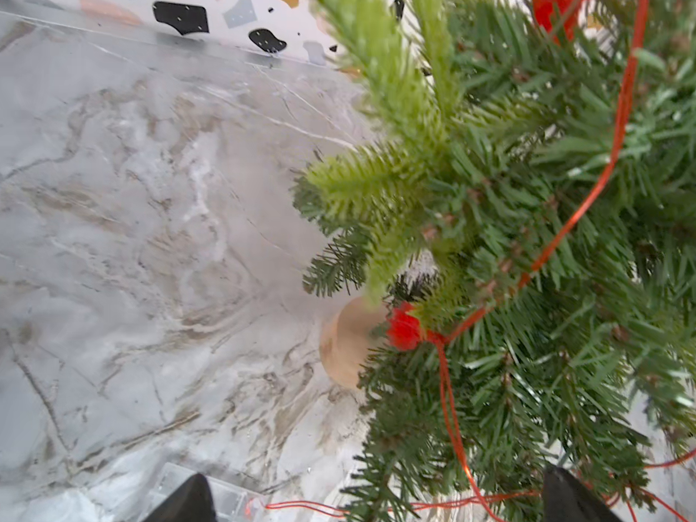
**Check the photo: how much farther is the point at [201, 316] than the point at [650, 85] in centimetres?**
Depth difference is 24.6 cm.

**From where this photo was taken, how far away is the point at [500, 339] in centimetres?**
16.4 cm.

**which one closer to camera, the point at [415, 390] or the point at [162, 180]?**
The point at [415, 390] is the nearer one.

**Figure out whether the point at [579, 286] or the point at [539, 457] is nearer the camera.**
The point at [579, 286] is nearer.

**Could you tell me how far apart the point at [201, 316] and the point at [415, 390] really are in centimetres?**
Just about 23.1 cm.

